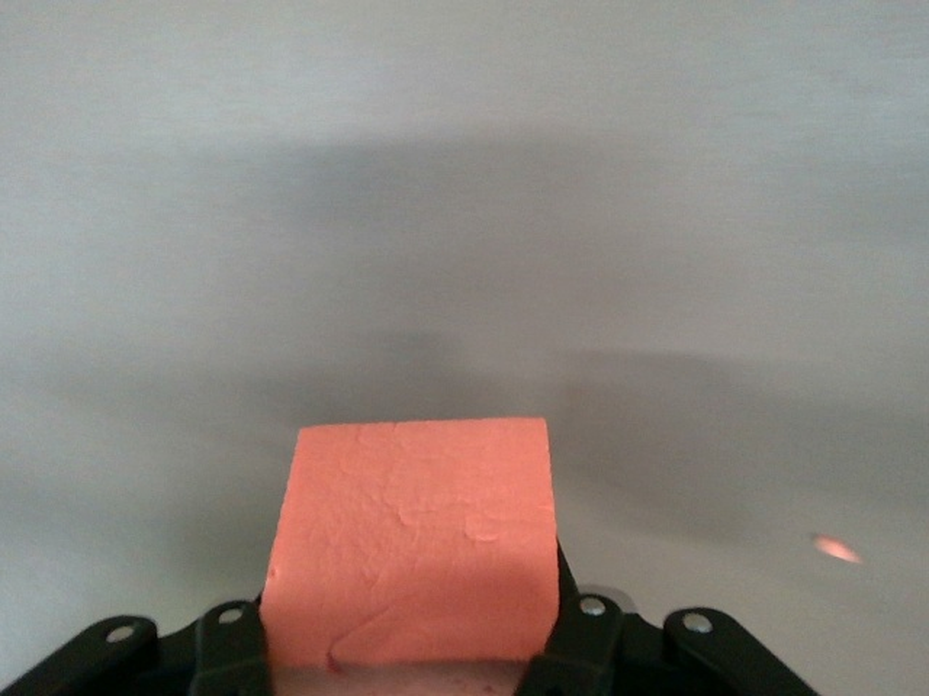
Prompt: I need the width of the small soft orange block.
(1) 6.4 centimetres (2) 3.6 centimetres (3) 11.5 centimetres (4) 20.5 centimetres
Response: (1) 6.4 centimetres

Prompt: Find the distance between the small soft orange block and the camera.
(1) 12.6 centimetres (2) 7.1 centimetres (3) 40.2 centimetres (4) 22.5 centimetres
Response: (1) 12.6 centimetres

